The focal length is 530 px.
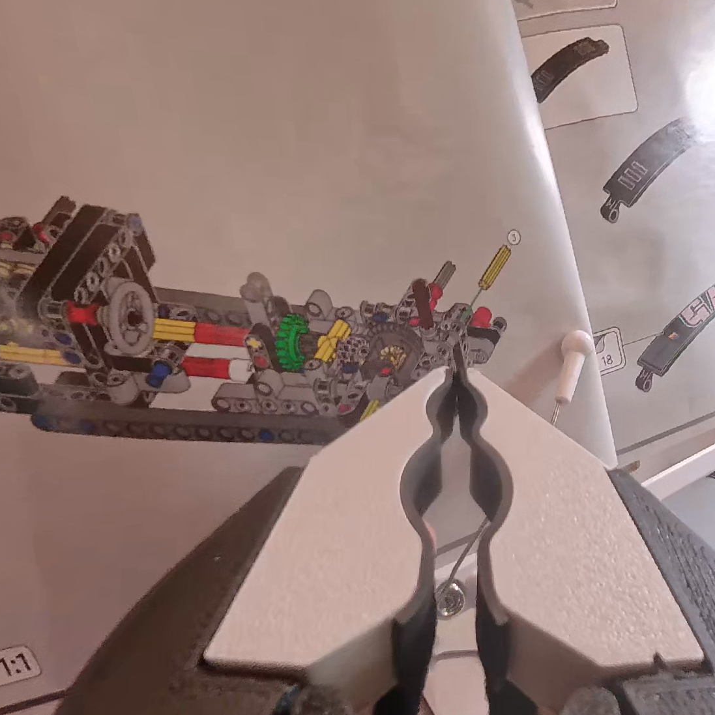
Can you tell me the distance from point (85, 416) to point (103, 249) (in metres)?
0.040

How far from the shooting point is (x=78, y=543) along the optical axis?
0.147 meters

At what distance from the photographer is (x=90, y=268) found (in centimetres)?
14.3

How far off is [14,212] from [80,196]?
1.4 cm

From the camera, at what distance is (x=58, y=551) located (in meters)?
0.147

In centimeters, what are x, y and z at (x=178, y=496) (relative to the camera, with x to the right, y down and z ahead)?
(-4.5, 3.8, 14.7)

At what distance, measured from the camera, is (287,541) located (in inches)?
3.21

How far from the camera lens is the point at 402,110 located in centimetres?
15.5

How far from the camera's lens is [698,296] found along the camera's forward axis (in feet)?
0.633

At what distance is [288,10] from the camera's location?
0.148 m

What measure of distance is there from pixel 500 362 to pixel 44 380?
12.1 cm

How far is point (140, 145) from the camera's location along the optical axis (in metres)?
0.144

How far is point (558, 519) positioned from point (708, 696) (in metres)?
0.032

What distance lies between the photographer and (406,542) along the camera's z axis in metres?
0.078

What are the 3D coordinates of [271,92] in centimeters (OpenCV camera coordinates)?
(-1.9, -6.5, 14.8)

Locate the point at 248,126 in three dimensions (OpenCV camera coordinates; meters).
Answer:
(-0.024, -0.056, 0.148)
